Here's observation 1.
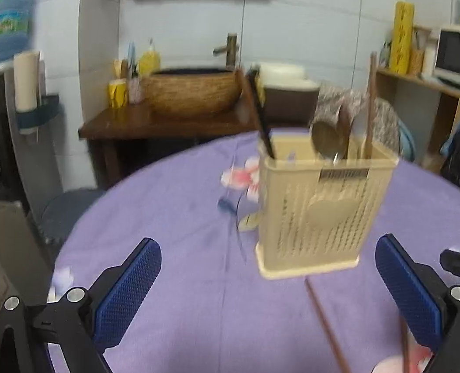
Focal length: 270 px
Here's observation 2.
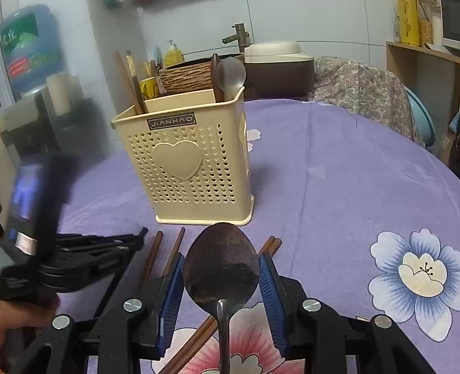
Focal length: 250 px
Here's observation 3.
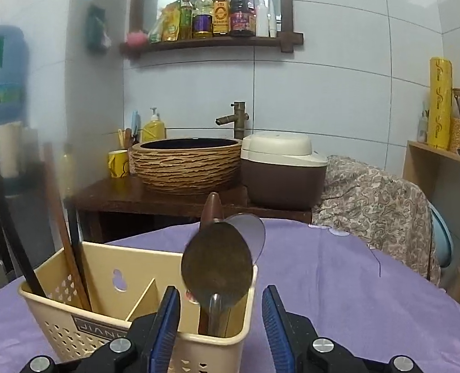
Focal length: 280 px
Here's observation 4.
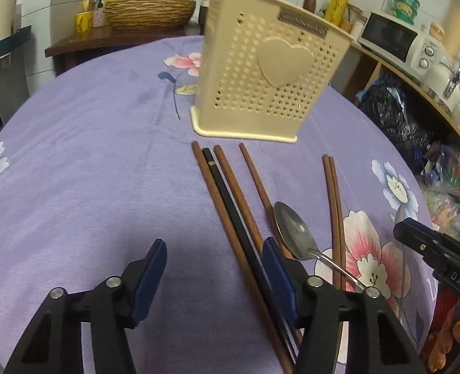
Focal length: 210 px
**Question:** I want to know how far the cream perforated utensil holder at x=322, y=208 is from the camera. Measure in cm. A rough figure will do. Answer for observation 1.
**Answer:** 26 cm

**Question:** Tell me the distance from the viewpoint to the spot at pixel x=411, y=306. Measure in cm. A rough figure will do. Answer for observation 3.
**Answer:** 31 cm

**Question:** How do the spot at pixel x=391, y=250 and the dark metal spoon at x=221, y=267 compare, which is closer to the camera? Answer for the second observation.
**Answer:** the dark metal spoon at x=221, y=267

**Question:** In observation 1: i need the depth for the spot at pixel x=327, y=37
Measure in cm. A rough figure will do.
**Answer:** 110 cm

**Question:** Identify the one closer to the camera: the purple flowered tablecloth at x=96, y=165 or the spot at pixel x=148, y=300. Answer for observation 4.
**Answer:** the spot at pixel x=148, y=300

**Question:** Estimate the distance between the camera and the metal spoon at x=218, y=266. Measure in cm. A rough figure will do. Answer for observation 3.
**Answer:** 14 cm

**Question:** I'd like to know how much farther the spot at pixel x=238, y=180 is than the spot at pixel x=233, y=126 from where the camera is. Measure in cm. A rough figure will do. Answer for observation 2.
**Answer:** 4 cm

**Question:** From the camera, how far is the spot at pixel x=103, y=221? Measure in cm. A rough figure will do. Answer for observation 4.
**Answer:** 13 cm

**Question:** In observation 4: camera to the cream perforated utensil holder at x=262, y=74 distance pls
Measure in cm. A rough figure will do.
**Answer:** 17 cm

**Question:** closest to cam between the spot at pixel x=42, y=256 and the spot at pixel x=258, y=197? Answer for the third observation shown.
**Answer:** the spot at pixel x=258, y=197

